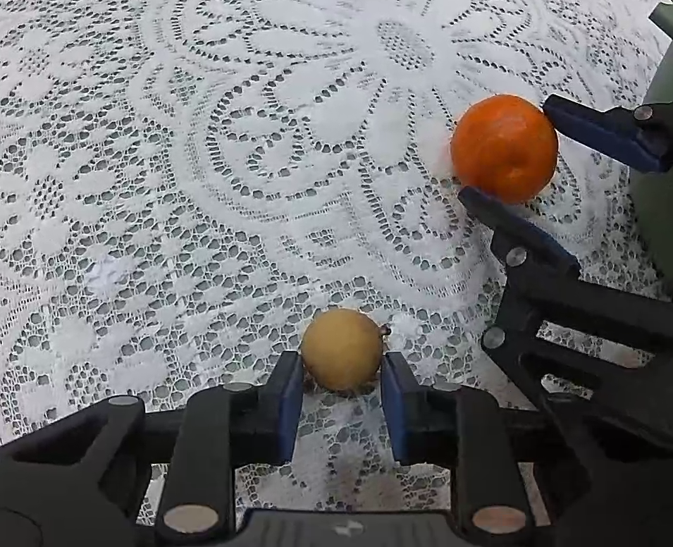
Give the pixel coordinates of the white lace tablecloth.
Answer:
(132, 122)

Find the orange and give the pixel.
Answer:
(505, 145)

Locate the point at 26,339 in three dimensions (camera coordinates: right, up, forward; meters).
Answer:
(-0.104, -0.023, 0.154)

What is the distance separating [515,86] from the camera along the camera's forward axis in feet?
0.817

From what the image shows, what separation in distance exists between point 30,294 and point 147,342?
46 mm

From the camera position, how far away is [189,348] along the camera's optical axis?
0.548 feet

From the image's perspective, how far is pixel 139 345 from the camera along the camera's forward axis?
0.163m

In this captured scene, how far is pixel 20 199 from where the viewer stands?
0.171 meters

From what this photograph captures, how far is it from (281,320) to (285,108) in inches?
3.60

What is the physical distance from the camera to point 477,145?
0.184 metres

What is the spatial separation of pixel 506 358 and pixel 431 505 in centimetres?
5.9

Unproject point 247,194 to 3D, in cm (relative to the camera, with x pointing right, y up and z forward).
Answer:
(-3.4, 2.9, 19.4)

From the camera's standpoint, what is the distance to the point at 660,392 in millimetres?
109

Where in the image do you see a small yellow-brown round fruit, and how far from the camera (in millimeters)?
(344,349), 153 millimeters

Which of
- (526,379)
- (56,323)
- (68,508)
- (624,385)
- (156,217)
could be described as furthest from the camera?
(156,217)

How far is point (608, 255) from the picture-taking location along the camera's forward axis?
0.220m

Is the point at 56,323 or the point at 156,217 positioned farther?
the point at 156,217

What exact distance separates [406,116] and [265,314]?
0.110 metres

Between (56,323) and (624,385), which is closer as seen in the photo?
(624,385)

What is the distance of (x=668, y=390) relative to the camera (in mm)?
108
